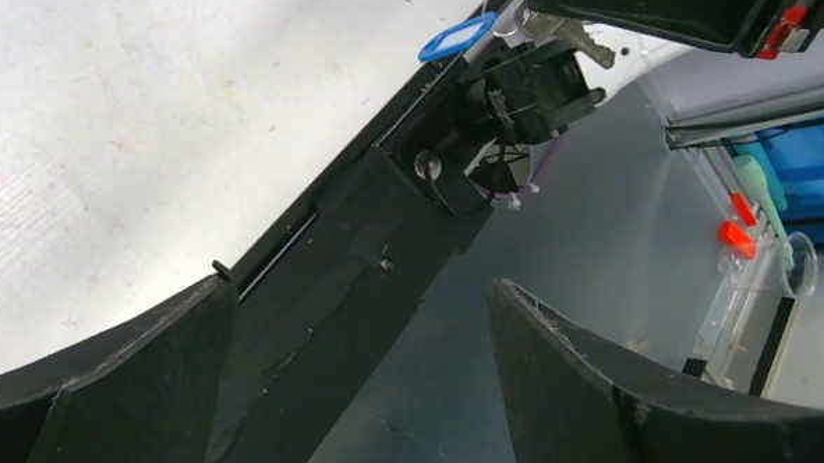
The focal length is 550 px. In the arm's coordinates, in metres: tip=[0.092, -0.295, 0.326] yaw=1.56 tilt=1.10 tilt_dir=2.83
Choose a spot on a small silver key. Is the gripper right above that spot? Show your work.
Small silver key: at (540, 27)
Going straight down, the gripper lands at: (168, 293)
Offset right in the image ~ 0.091 m
Offset up in the image ~ 0.108 m
Image right, in the arm's axes = (cos(yaw), sin(yaw)) = (cos(1.56), sin(1.56)) = (0.011, 1.000)
Image up, in the arm's axes = (-sin(yaw), cos(yaw)) = (-1.000, 0.011)
Move = offset right * image right + offset up * image up = 0.091 * (0.011, 1.000) + 0.108 * (-1.000, 0.011) = (-0.107, 0.092) m
Target = tip + move = (0.092, -0.295) + (-0.107, 0.092) = (-0.015, -0.203) m
Distance to move = sqrt((-0.107)**2 + 0.092**2) = 0.141 m
Lined up (within 0.02 m)? 0.141 >= 0.02, so no
